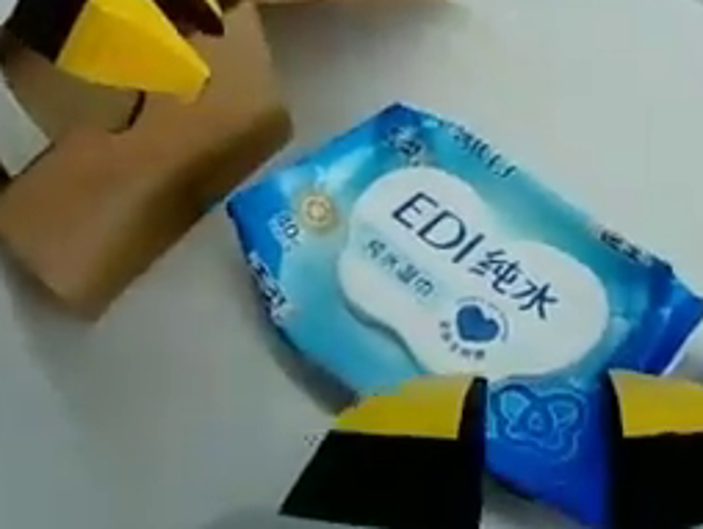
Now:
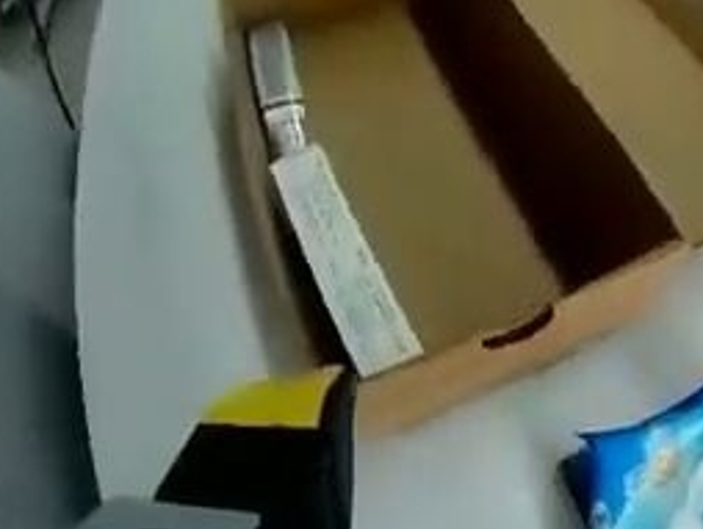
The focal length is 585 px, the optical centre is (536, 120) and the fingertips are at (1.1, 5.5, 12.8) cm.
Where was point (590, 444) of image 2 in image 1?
[231, 209]
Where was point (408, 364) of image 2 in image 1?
[42, 155]
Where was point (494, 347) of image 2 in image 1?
[115, 133]
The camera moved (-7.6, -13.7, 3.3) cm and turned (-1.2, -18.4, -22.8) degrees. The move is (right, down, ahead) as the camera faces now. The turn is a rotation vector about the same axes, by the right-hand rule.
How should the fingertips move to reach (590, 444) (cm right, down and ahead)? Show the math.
Match in image 1: (231, 209)
Lens distortion: too large to triangulate
Depth by eye ≈ 21.1 cm
Right of the camera ≈ 2.2 cm
Down from the camera ≈ 13.2 cm
From the fingertips = (right, down, depth) - fingertips = (2.2, 13.2, 21.1) - (1.1, 5.5, 12.8) = (1.1, 7.7, 8.3) cm
Is that point where the fingertips would close? no
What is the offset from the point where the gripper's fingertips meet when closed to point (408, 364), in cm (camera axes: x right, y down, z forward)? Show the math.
Match in image 1: (42, 155)
Lens distortion: too large to triangulate
Depth by eye ≈ 18.2 cm
Right of the camera ≈ -4.3 cm
Down from the camera ≈ 8.2 cm
From the fingertips = (right, down, depth) - fingertips = (-4.3, 8.2, 18.2) - (1.1, 5.5, 12.8) = (-5.4, 2.7, 5.4) cm
Is that point where the fingertips would close? no
